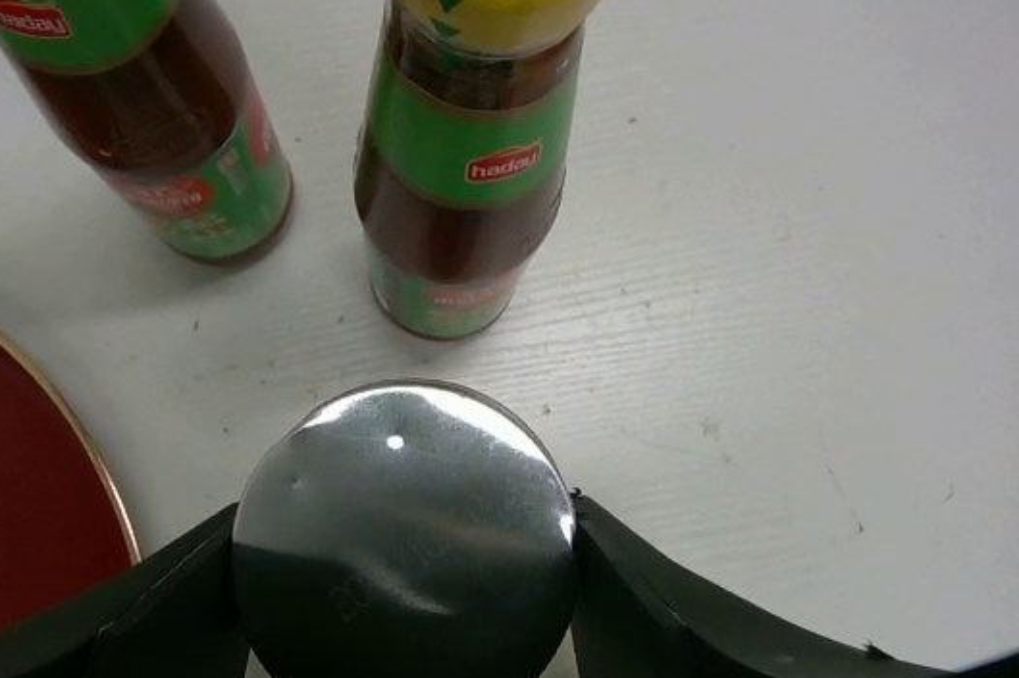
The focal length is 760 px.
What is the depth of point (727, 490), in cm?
27.8
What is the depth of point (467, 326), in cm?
25.0
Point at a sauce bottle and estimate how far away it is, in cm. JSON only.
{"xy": [118, 39], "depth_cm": 15.0}
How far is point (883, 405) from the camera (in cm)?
28.4
